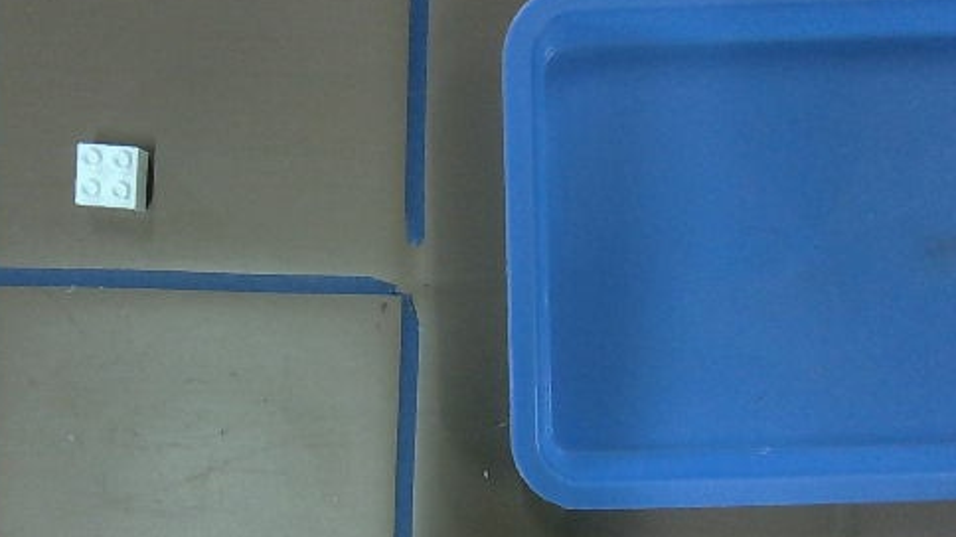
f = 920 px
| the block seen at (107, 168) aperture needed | 4 cm |
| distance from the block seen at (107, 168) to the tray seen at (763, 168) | 34 cm |
